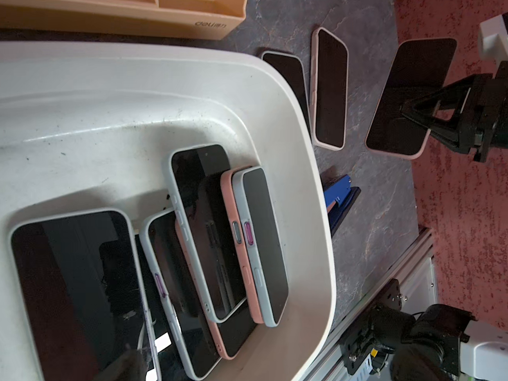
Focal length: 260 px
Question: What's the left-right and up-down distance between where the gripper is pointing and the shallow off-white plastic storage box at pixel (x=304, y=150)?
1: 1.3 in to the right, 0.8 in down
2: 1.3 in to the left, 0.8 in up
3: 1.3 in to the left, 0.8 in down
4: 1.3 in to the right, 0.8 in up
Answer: 4: 1.3 in to the right, 0.8 in up

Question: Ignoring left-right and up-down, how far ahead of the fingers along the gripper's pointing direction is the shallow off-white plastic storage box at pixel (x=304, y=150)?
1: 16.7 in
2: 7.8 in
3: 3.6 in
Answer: 2: 7.8 in

